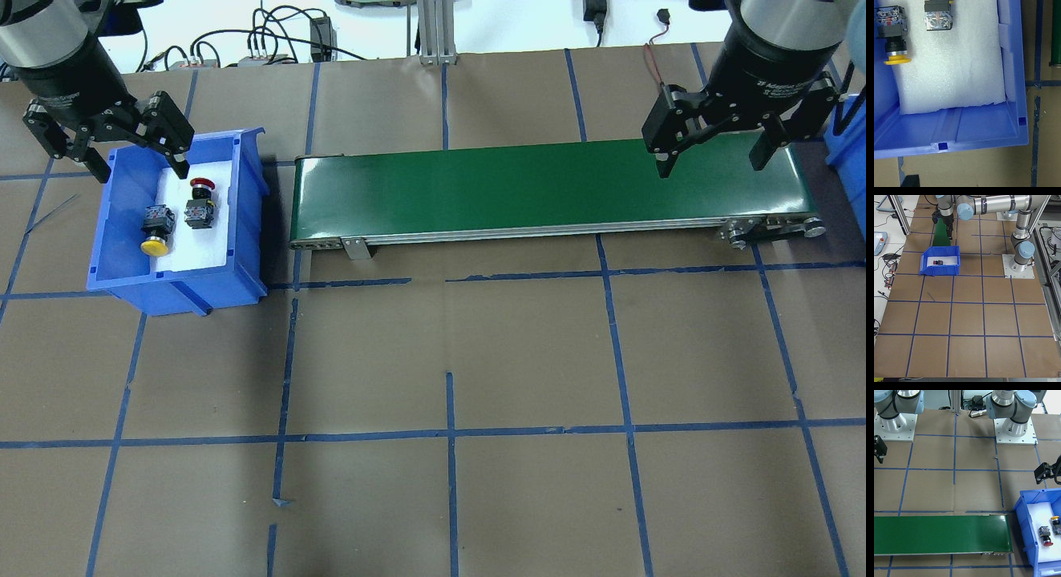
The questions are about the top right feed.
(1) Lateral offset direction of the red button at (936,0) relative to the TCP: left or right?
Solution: left
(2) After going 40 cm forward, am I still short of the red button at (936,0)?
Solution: no
